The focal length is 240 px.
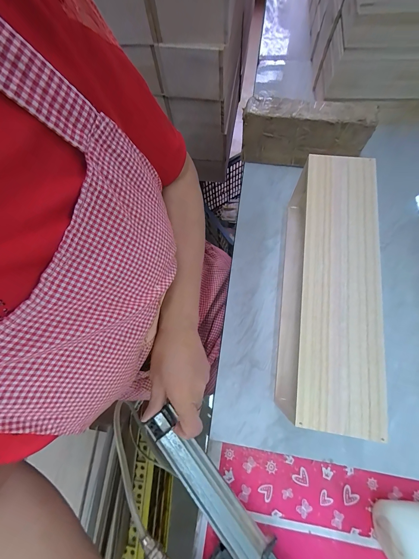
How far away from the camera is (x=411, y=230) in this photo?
17.77 inches

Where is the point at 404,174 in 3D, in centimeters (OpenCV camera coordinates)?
(34.8, -18.7, 43.7)

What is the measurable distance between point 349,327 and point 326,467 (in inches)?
8.87

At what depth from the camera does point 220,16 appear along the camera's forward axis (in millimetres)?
390

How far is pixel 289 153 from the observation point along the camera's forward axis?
45.2cm

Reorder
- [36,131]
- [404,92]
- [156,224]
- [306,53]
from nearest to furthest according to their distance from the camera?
[36,131], [156,224], [404,92], [306,53]

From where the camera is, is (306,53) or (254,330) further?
(306,53)

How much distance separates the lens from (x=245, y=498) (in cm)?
33.6

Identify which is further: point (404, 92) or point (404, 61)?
point (404, 92)

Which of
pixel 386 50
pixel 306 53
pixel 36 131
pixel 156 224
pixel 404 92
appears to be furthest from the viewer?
pixel 306 53

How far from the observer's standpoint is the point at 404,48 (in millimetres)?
361

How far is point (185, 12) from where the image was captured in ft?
1.273

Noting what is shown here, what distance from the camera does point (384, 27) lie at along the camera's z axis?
34.0 centimetres

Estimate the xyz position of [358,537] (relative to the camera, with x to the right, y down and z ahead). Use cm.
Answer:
(19.5, 34.0, 32.1)

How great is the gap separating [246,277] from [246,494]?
0.313 m

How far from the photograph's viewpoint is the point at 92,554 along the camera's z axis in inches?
10.47

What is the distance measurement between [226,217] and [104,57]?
1.077 metres

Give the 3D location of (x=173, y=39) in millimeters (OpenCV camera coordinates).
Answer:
(-61, -405, 411)

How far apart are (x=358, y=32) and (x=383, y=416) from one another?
519mm

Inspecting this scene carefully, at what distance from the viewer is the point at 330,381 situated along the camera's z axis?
0.257 meters

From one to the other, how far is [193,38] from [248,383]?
570mm

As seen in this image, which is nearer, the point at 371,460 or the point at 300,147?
the point at 371,460

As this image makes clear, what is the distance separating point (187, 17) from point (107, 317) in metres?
0.492
